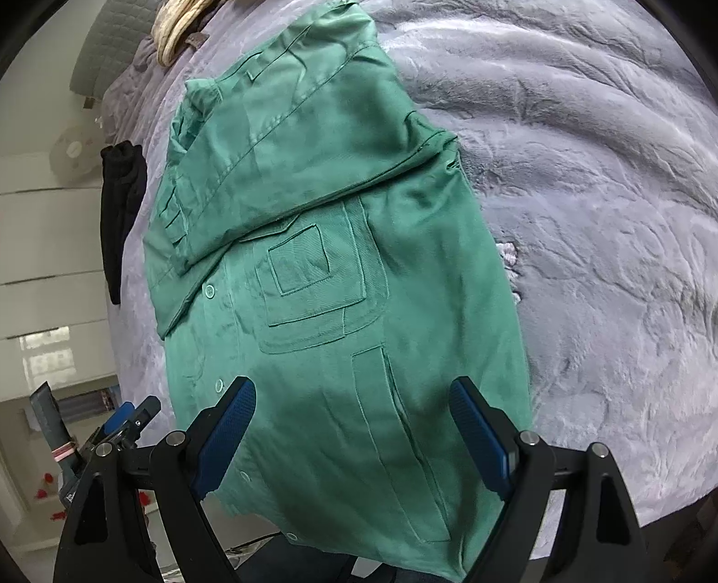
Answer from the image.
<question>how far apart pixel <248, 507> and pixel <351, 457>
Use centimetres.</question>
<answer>23.4 centimetres.</answer>
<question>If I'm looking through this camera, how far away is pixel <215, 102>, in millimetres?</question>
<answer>248 millimetres.</answer>
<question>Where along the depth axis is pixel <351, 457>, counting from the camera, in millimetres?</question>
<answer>161 millimetres.</answer>
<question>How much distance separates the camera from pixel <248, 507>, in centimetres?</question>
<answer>25.7 centimetres.</answer>
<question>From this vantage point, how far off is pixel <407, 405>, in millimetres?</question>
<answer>142 millimetres.</answer>
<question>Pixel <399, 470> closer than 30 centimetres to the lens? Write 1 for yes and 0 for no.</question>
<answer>1</answer>
